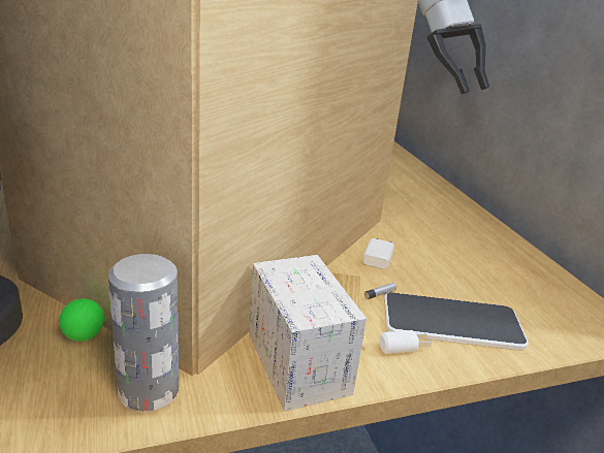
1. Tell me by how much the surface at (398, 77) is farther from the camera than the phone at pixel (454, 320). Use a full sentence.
From the viewpoint, the surface at (398, 77) is farther than the phone at pixel (454, 320) by approximately 10.3 centimetres.
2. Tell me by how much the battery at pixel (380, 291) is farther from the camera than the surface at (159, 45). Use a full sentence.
From the viewpoint, the battery at pixel (380, 291) is farther than the surface at (159, 45) by approximately 26.7 centimetres.
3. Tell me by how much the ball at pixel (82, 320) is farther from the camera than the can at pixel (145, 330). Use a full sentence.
From the viewpoint, the ball at pixel (82, 320) is farther than the can at pixel (145, 330) by approximately 9.6 centimetres.
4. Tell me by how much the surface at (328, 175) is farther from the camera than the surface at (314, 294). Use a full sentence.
From the viewpoint, the surface at (328, 175) is farther than the surface at (314, 294) by approximately 13.7 centimetres.
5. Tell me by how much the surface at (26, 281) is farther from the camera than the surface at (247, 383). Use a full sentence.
From the viewpoint, the surface at (26, 281) is farther than the surface at (247, 383) by approximately 10.7 centimetres.
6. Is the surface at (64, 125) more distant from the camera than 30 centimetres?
Yep
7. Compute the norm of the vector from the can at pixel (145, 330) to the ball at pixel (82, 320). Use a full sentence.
The distance separating the can at pixel (145, 330) and the ball at pixel (82, 320) is roughly 13.1 centimetres.
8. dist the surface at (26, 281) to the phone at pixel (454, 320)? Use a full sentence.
Measured in 3D, the distance from the surface at (26, 281) to the phone at pixel (454, 320) is 49.2 centimetres.
